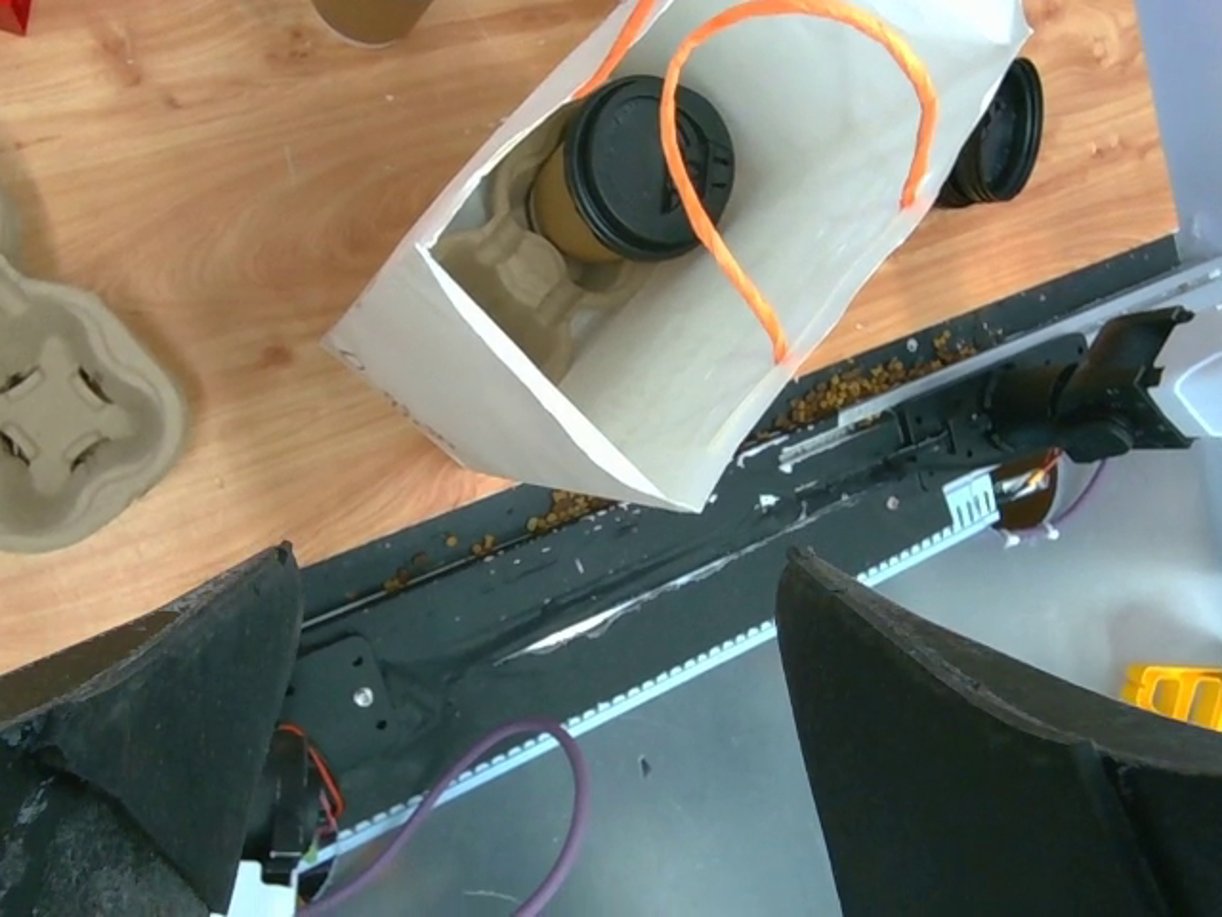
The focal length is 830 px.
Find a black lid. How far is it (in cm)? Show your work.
Location: (993, 163)
Endpoints: (976, 201), (1039, 74)
Size in pixels = √((1039 - 976)² + (201 - 74)²) = 142 px
True size ≈ 9.8 cm
Depth = focal length × true size / size in pixels = 830 × 9.8 / 142 = 57.3 cm
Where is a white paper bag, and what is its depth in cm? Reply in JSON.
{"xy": [657, 381], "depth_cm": 33.4}
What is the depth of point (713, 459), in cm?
25.2
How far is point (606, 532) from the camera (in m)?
0.529
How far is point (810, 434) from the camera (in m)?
0.585
